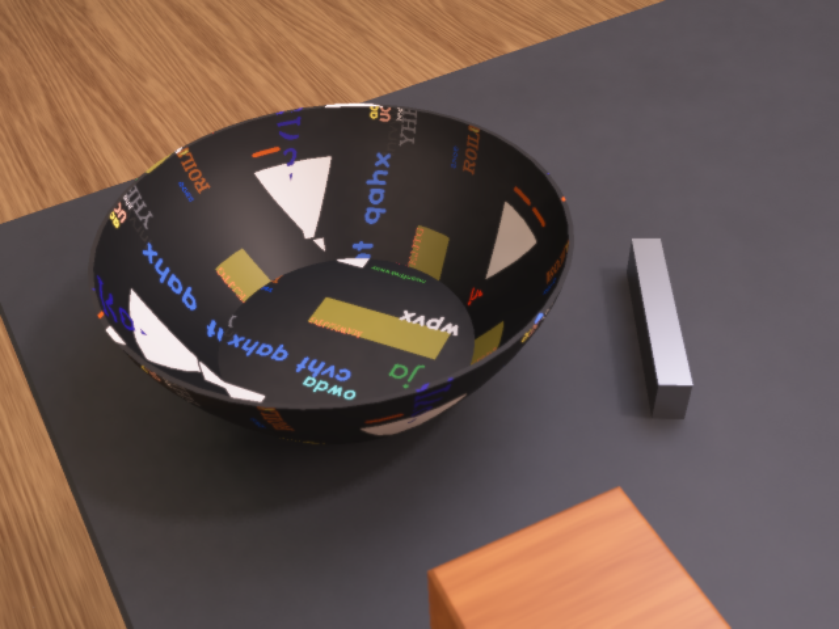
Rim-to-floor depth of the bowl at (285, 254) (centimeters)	5
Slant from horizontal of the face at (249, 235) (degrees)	55
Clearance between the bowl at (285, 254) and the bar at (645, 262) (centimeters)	4
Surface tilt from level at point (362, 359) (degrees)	0
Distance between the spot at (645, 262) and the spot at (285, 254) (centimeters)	15
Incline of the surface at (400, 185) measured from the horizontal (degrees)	59
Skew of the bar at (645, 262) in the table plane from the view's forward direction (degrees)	5
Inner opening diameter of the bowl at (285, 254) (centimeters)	16
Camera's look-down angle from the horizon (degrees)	43
